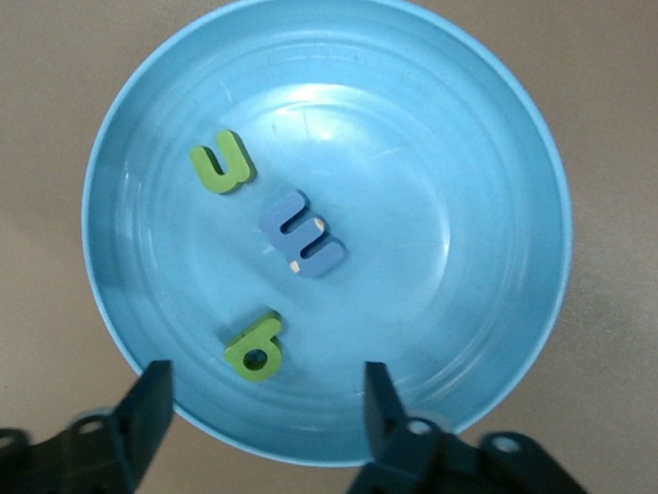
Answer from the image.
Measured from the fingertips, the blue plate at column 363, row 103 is 122 millimeters away.
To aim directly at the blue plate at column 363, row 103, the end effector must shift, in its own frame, up.
